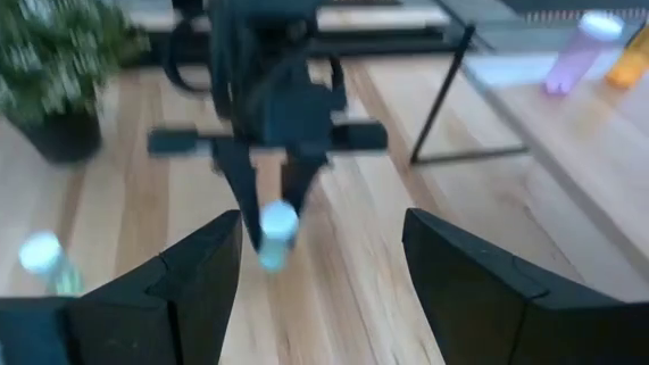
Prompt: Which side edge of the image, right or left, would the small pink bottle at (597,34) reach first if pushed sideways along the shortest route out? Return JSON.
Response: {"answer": "right"}

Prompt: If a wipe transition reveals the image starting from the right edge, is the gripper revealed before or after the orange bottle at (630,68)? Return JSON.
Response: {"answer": "after"}

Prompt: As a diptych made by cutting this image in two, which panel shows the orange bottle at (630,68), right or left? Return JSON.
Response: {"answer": "right"}

